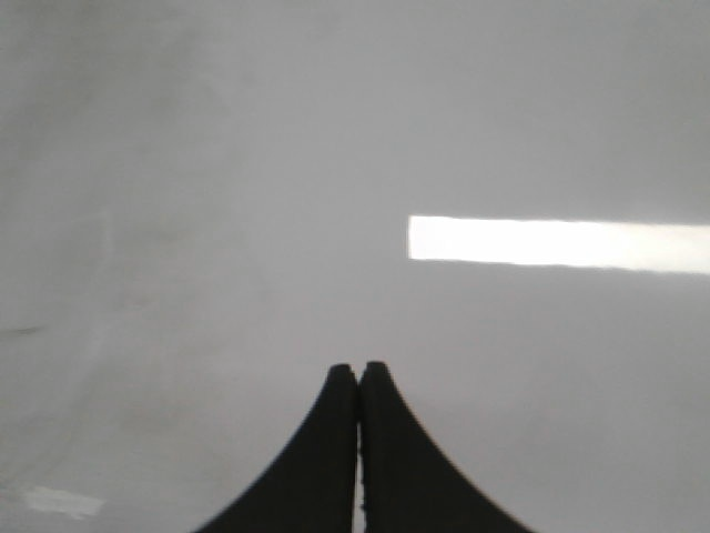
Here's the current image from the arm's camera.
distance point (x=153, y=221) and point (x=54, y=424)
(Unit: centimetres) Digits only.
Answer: 9.5
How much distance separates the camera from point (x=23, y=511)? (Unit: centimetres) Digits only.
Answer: 20.8
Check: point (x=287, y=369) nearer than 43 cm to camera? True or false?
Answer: True
